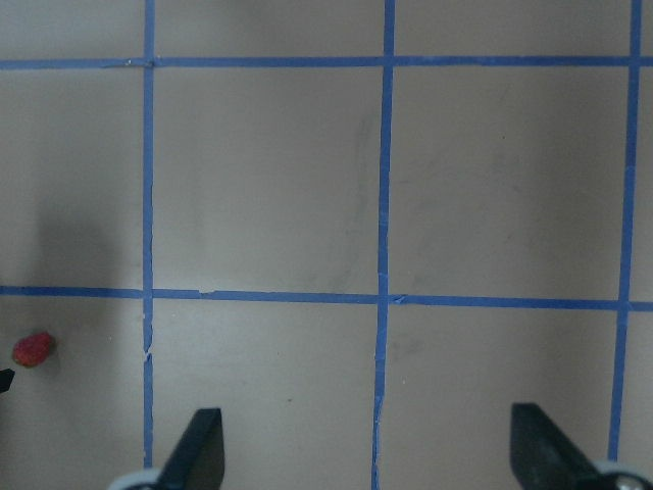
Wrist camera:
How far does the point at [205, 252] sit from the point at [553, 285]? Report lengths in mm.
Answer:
Roughly 351 mm in a straight line.
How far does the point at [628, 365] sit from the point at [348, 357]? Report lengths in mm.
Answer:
Roughly 278 mm in a straight line.
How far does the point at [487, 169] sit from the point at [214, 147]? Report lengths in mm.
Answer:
Roughly 272 mm in a straight line.
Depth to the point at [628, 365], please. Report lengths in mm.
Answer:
468 mm from the camera.
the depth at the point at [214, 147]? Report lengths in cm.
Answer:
Looks like 47.9 cm.
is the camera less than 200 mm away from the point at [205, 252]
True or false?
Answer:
false
